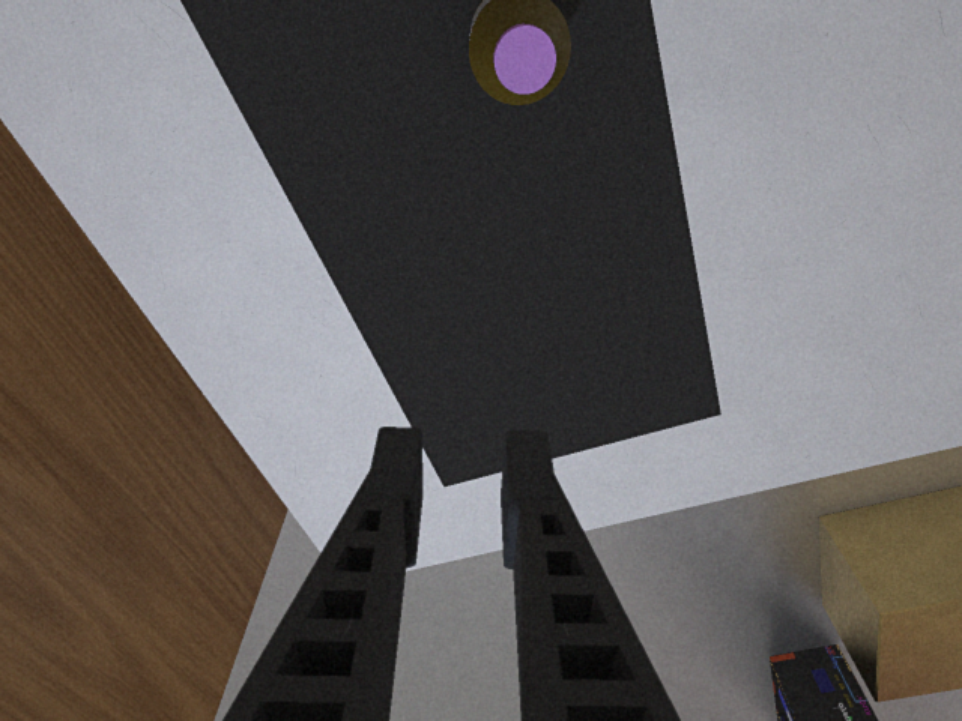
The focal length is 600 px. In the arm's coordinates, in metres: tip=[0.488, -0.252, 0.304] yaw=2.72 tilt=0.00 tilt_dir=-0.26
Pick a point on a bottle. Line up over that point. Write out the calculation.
Bottle: at (519, 48)
Going straight down, the gripper lands at: (474, 87)
Gap right in the image ≈ 0.021 m
Gap up in the image ≈ 0.040 m
Image right, in the arm's axes = (cos(yaw), sin(yaw)) = (cos(2.72), sin(2.72)) = (-0.912, 0.409)
Image up, in the arm's axes = (-sin(yaw), cos(yaw)) = (-0.409, -0.912)
Move = gap right · image right + gap up · image up = 0.021 · (-0.912, 0.409) + 0.040 · (-0.409, -0.912) = (-0.036, -0.028) m
Goal = tip + move = (0.488, -0.252) + (-0.036, -0.028) = (0.452, -0.280) m
Distance to move = √((-0.036)² + (-0.028)²) = 0.046 m
Lined up to begin with (within 0.02 m)? 0.046 ≥ 0.02, so no
